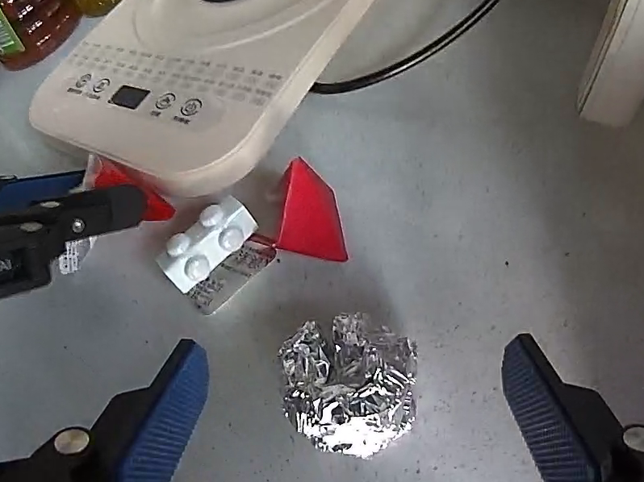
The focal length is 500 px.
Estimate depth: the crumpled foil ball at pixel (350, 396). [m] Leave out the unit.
0.136

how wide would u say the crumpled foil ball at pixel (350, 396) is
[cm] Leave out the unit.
4.0

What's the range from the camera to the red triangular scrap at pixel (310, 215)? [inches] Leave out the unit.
7.5

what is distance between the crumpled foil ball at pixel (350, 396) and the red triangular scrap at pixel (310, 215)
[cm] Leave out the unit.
7.6

